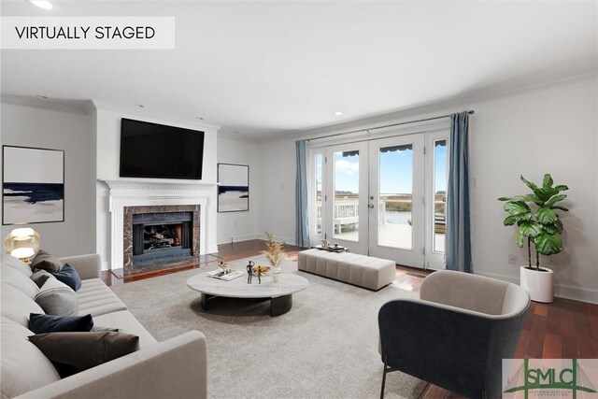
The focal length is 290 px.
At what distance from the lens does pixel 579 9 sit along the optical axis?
2.21 metres

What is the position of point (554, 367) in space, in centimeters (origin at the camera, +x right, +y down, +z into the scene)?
(187, 123, 212)

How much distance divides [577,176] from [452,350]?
337 centimetres

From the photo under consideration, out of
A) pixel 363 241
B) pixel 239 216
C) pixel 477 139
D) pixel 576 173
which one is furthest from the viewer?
pixel 239 216

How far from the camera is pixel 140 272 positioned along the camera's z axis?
4.46 metres

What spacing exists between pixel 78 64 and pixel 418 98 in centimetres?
426

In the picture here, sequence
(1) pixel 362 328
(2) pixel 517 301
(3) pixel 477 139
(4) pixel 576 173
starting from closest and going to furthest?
(2) pixel 517 301
(1) pixel 362 328
(4) pixel 576 173
(3) pixel 477 139

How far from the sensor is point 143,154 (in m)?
4.97

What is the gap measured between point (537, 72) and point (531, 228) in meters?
1.78

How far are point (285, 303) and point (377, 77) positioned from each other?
2.80 m

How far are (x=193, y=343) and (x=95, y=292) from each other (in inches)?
66.4

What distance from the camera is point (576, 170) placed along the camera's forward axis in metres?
3.41

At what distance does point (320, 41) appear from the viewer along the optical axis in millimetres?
2652

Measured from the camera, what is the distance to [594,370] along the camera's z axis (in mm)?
2096

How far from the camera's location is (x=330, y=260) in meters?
4.12

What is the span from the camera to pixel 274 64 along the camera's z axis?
3.14m

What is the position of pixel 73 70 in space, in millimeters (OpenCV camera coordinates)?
(-2563, -1465, 3291)

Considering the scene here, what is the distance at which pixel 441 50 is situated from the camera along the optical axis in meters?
2.82

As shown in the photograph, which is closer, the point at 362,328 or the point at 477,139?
the point at 362,328

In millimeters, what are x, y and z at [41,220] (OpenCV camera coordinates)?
(-4065, 325, 4574)

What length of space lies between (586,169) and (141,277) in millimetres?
5882

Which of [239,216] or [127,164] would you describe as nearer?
[127,164]

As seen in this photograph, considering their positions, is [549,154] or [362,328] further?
[549,154]
